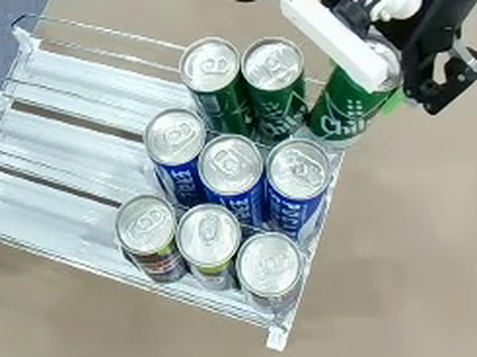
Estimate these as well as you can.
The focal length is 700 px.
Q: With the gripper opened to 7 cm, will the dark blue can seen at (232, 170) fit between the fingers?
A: Yes
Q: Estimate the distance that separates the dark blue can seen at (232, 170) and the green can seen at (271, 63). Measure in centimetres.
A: 9.9
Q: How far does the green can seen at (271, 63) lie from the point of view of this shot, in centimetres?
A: 56.5
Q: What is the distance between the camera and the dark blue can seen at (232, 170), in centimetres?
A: 54.9
